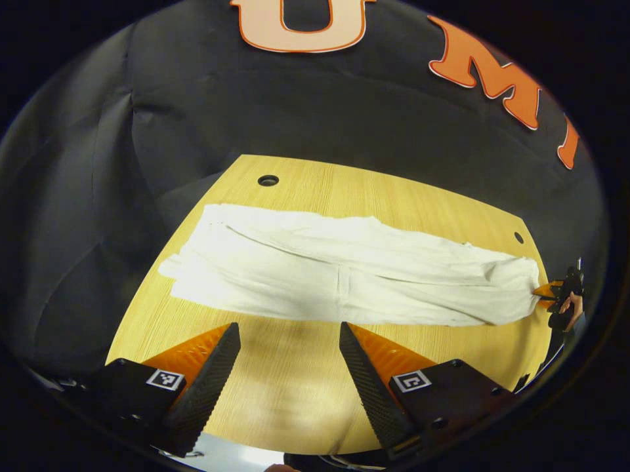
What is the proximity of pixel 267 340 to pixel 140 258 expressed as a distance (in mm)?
600

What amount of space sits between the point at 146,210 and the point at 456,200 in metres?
0.969

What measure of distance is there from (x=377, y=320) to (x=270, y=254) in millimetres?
215

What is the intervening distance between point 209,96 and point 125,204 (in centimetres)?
42.6

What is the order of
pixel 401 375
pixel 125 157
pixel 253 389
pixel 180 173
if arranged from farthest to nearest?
pixel 180 173 > pixel 125 157 > pixel 253 389 > pixel 401 375

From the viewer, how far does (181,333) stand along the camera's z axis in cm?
24.1

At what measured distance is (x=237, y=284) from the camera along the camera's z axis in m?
0.309

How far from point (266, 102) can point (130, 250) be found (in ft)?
2.150

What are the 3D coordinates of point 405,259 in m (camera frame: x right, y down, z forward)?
(0.169, 0.049, 0.361)

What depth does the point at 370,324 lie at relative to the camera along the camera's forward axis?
27.9 cm

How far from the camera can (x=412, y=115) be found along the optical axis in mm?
389

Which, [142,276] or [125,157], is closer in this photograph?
[125,157]

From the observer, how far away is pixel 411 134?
0.442m

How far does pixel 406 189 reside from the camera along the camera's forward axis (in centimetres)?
54.5

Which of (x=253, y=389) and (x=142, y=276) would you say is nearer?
(x=253, y=389)

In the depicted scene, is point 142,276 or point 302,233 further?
point 142,276

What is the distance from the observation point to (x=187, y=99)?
362 mm

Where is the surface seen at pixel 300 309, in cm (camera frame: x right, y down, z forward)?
(-2.0, 12.2, 29.0)

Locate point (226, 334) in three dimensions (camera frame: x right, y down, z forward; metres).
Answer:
(-0.058, 0.076, 0.118)

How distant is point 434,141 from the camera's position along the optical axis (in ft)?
1.428

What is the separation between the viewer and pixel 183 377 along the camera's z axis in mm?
58

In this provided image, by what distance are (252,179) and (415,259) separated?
448 millimetres

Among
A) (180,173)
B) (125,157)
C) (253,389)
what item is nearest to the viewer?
(253,389)
